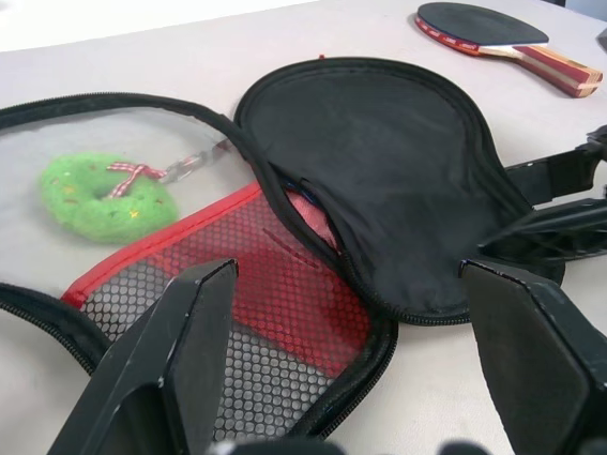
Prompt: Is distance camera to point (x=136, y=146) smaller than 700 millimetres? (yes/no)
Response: Yes

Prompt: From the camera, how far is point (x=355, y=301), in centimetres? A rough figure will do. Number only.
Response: 20

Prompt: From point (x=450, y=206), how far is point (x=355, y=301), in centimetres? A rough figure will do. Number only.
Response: 10

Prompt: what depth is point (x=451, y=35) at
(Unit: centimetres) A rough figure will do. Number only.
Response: 47

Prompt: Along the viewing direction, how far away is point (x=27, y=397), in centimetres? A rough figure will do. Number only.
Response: 16

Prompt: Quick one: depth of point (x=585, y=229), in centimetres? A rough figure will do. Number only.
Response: 17

